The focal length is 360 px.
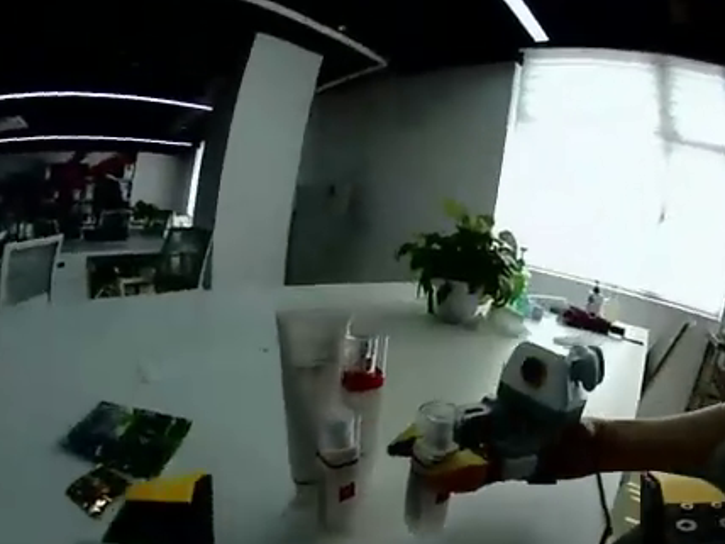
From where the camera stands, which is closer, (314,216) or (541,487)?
(541,487)

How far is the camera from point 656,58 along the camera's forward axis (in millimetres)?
1538

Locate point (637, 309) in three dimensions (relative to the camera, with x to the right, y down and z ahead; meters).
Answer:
(1.721, 0.188, 1.759)

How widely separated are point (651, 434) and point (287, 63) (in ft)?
11.214

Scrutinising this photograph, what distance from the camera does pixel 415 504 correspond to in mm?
225

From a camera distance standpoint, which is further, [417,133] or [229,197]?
[417,133]

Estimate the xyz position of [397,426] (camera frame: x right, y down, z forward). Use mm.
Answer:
(42, 203, 441)

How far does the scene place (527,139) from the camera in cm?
237.3

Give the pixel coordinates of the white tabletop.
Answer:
[85,361]

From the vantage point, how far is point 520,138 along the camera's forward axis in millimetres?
2411

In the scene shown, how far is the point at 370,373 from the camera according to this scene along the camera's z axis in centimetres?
29.8

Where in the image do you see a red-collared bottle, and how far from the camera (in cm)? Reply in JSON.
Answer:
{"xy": [363, 380], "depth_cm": 29.4}

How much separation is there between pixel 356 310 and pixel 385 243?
2.197 metres

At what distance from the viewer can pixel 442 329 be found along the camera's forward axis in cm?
95.5

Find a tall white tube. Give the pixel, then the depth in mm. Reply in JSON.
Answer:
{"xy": [309, 390], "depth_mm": 264}

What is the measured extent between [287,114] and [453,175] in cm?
155.7

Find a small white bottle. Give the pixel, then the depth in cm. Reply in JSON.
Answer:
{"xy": [337, 475], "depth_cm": 24.0}

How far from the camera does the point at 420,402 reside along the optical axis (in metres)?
0.515

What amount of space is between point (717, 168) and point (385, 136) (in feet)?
9.259

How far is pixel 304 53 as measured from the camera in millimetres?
2855

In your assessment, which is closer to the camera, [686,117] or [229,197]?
[686,117]
